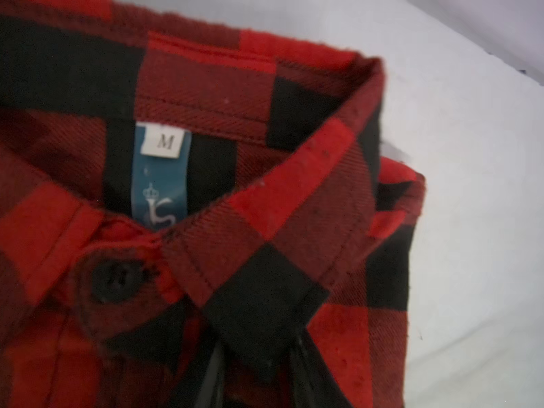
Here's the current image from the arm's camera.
pixel <446, 19> z-depth - 15.2cm
farther of pixel <240, 110> and pixel <392, 136> - pixel <392, 136>
Euclidean distance pixel <446, 19> to pixel <392, 136> - 8.7cm
distance camera to pixel <435, 377> - 14.9cm
sensor-to-pixel <422, 122> distance - 14.4cm
